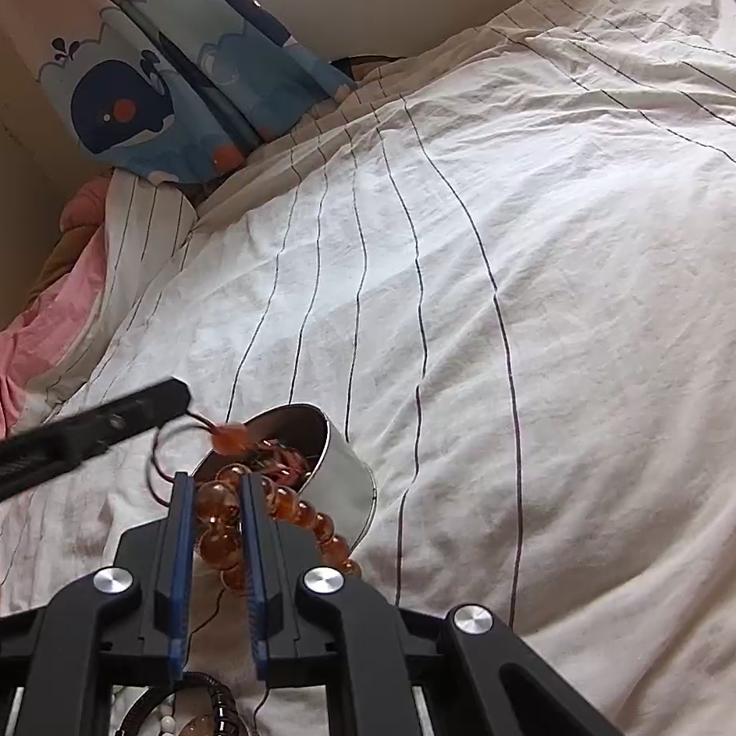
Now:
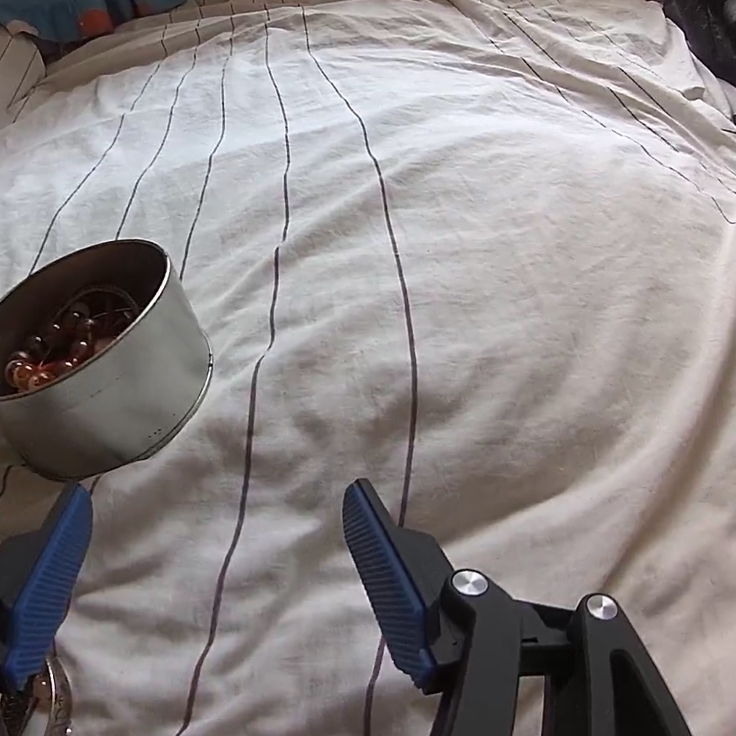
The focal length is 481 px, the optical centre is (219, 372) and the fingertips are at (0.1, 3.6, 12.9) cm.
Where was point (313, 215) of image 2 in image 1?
[445, 346]
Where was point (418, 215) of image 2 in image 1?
[529, 327]
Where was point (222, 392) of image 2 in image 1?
[378, 524]
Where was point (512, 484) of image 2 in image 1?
[599, 571]
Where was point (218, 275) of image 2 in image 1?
[376, 416]
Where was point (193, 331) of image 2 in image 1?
[358, 472]
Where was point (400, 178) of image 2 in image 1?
[511, 291]
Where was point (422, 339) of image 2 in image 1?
[528, 457]
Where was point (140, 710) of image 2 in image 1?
out of view
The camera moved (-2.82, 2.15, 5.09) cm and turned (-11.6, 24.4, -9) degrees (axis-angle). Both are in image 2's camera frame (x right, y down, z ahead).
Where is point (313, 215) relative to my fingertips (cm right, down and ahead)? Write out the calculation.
Match in image 1: (445, 346)
Lens distortion: too large to triangulate
Depth by eye: about 23.6 cm
Right of the camera: about 4.9 cm
Down from the camera: about -8.1 cm
Offset = (right, down, depth) - fingertips = (4.9, -8.1, 23.6) - (0.1, 3.6, 12.9) = (4.8, -11.7, 10.7) cm
Between the fingers? no
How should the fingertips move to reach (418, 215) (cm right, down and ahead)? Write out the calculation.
Match in image 1: (529, 327)
Lens distortion: too large to triangulate
Depth by eye: about 20.9 cm
Right of the camera: about 9.6 cm
Down from the camera: about -7.6 cm
Offset = (right, down, depth) - fingertips = (9.6, -7.6, 20.9) - (0.1, 3.6, 12.9) = (9.5, -11.2, 8.0) cm
Between the fingers? no
